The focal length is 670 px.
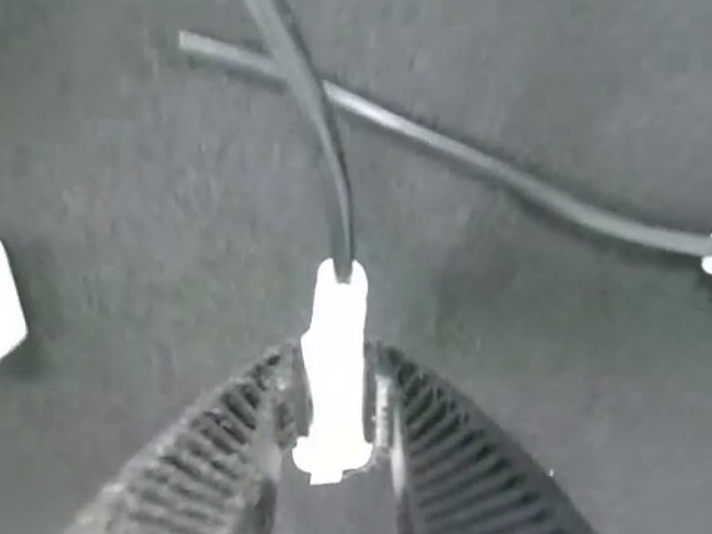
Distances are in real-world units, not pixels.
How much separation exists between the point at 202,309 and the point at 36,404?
5.5 cm

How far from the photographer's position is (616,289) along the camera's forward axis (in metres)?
0.17

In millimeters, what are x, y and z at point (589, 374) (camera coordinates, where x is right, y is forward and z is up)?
(61, 176, -28)

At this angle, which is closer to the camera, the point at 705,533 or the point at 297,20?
the point at 297,20

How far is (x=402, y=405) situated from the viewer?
0.373 ft

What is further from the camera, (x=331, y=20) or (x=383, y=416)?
(x=331, y=20)

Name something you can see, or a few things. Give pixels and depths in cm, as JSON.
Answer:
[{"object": "small white plug", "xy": [333, 353], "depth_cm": 12.5}]

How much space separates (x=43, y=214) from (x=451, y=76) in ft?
0.35

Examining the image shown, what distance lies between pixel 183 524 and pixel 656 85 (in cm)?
13.5

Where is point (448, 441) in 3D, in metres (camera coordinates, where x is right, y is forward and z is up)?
(0.014, 0.103, -0.027)

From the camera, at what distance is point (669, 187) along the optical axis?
160mm

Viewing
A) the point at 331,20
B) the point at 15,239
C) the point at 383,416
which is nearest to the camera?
the point at 383,416

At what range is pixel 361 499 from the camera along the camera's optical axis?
191 millimetres

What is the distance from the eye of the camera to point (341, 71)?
0.16 metres

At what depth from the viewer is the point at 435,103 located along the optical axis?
0.16 meters

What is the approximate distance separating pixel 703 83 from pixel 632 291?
5.1cm

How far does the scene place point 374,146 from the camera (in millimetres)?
161

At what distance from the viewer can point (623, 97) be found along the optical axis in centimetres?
15.4
